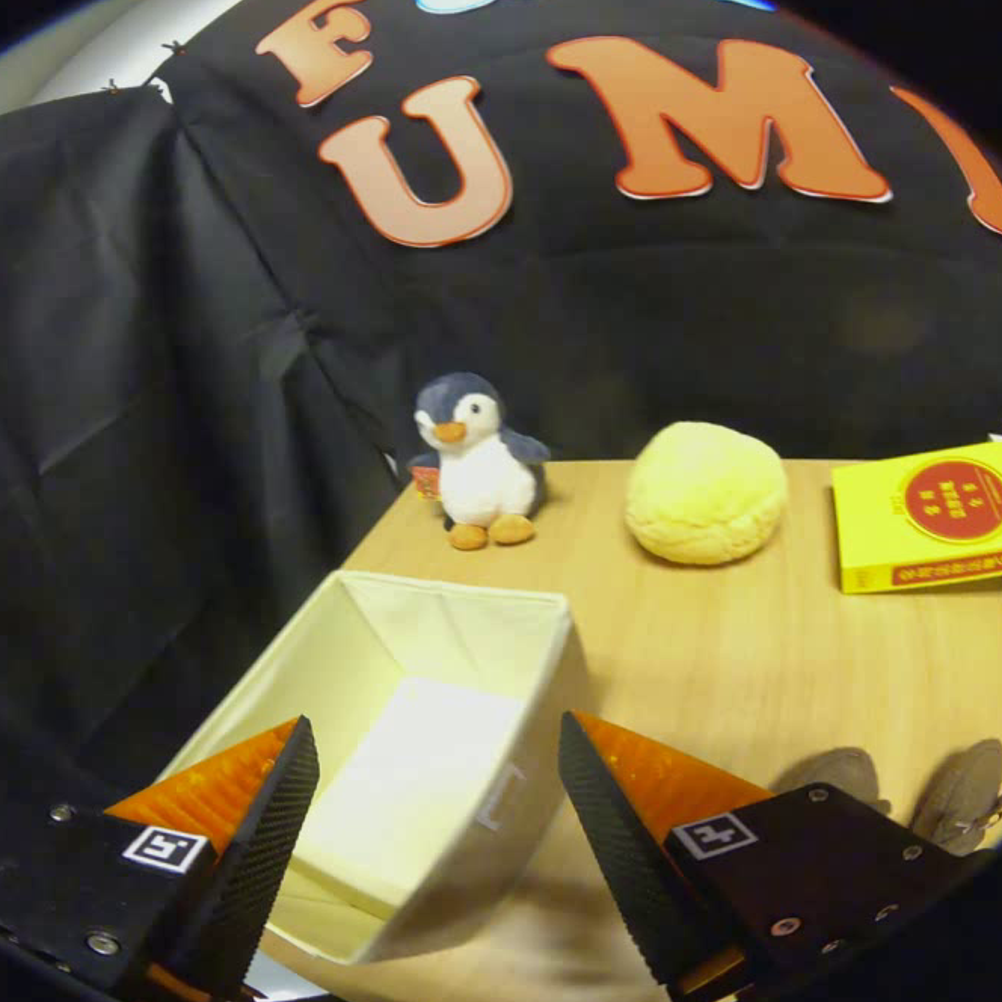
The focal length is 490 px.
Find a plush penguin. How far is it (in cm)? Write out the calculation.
Position in the image: (488, 454)
Edges: (439, 471), (540, 442)
Apparent span = √((540 - 439)² + (471 - 442)²) = 105 px
Physical span ≈ 12.9 cm
Depth = focal length · physical span / apparent span = 490 · 12.9 / 105 = 60.2 cm
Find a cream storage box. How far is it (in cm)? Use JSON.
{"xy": [427, 670], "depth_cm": 44.5}
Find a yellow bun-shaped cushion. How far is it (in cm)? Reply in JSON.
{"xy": [710, 477], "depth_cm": 40.6}
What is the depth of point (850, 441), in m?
0.49
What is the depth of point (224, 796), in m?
0.09
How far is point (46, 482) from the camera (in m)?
0.62
